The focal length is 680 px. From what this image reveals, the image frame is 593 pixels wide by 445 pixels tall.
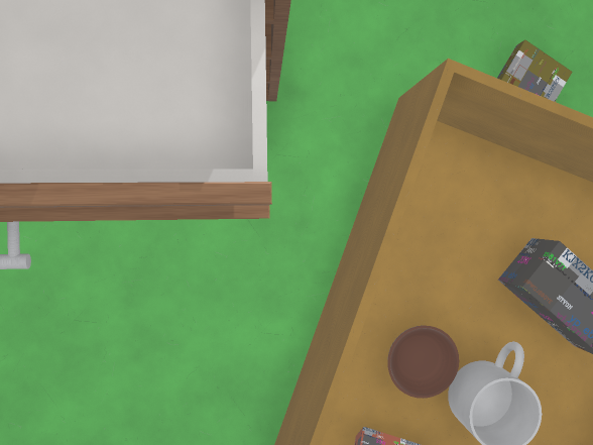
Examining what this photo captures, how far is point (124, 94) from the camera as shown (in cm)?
46.0

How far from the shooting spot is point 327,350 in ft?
2.249

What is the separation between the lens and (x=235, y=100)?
463 mm

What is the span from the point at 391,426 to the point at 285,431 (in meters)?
0.141

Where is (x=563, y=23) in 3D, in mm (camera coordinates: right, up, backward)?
(334, 249, -829)

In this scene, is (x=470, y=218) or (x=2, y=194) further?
(x=470, y=218)

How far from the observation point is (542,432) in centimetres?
83.5

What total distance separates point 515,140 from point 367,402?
0.360 m

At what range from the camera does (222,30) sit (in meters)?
0.462

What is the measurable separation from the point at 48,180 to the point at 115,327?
1.505ft

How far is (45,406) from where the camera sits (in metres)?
0.807

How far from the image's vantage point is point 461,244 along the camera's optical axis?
2.706 ft

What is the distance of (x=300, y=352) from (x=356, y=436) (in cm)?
12.3

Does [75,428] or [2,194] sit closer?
[2,194]

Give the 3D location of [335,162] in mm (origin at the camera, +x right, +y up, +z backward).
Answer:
(47, 72, -818)

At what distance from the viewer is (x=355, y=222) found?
0.809 metres
